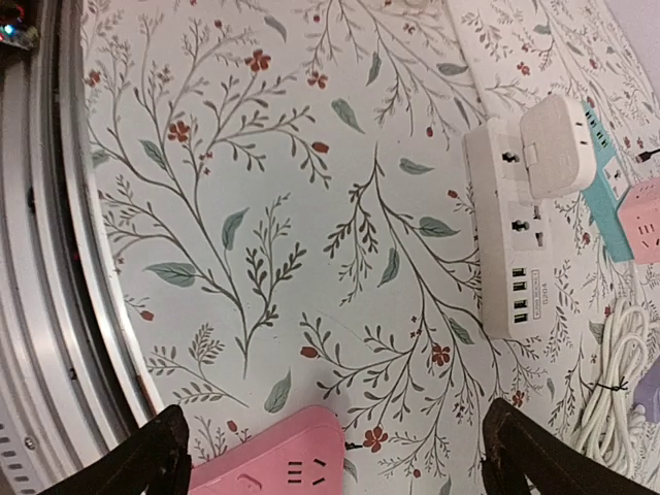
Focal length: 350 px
Sweeping right in the camera image, does the gripper travel away from or toward the teal strip? -> toward
If someone accidentally deleted half the image and the white adapter vanished, which half went, right or left? -> right
